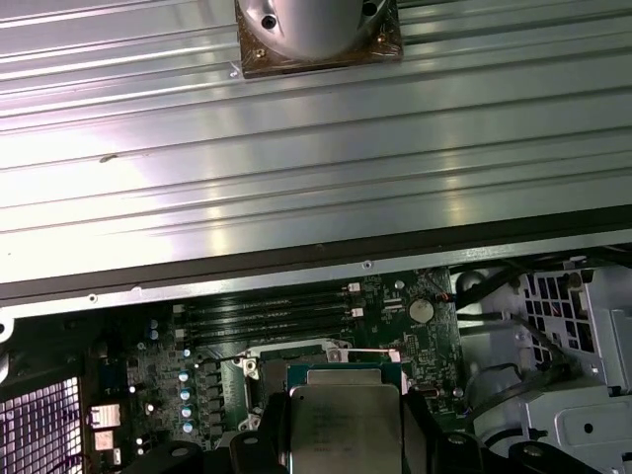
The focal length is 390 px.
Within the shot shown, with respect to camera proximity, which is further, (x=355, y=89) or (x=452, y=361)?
(x=355, y=89)

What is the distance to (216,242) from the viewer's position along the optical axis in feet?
1.249

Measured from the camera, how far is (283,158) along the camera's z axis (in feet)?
1.258

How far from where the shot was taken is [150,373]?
0.334 meters

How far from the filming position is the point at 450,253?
191 millimetres

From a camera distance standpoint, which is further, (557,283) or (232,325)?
(232,325)

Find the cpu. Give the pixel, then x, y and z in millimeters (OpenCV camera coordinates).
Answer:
[346, 428], at (12, 70, 148)

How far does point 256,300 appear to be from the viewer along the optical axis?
1.108 ft

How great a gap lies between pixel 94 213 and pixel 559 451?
0.411 m

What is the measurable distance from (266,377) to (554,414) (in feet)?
0.687

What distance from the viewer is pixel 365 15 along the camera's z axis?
356 millimetres

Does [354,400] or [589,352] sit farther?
[589,352]

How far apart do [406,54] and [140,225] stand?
313mm

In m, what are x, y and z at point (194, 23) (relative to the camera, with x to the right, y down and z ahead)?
(-0.125, -0.228, 0.402)

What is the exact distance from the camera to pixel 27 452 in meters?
0.248

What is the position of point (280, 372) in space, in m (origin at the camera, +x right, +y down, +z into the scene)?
(-0.028, 0.109, 0.327)

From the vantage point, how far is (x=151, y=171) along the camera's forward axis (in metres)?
0.388

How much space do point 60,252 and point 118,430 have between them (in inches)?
7.32
